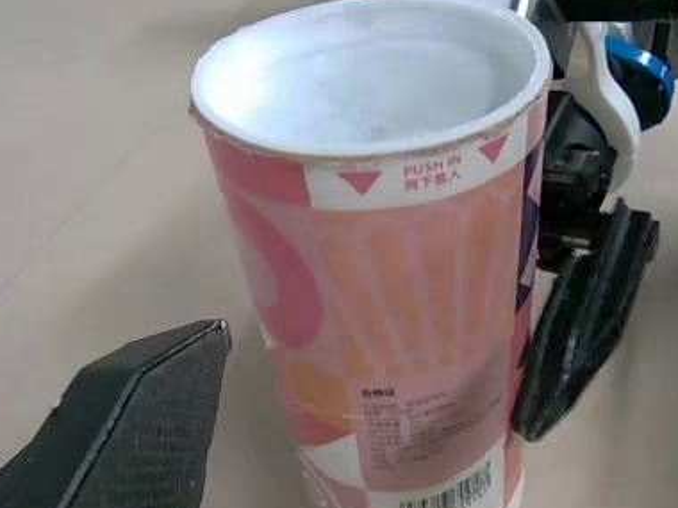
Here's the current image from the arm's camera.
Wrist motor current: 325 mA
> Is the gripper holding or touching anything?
It isn't gripping anything, since the left finger is clear of the container, though the right finger is so close to its side that it may be touching.
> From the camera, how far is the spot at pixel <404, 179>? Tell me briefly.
I'd estimate 11.1 cm.
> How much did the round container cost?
I can't tell what it cost from the photo.
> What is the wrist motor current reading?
325 mA
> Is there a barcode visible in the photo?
Yes, part of a barcode is visible near the bottom edge of the photo.
